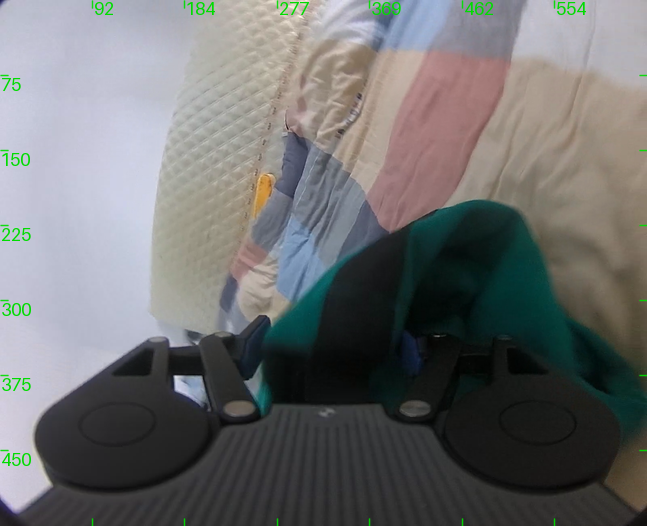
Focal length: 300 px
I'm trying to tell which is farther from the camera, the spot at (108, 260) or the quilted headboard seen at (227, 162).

The spot at (108, 260).

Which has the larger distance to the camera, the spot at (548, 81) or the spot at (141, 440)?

The spot at (548, 81).

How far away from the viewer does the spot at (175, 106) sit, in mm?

838 mm.

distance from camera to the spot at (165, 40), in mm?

784 mm.

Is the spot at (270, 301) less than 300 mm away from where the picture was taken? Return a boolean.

False

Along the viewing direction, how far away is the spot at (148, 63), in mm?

812 mm.

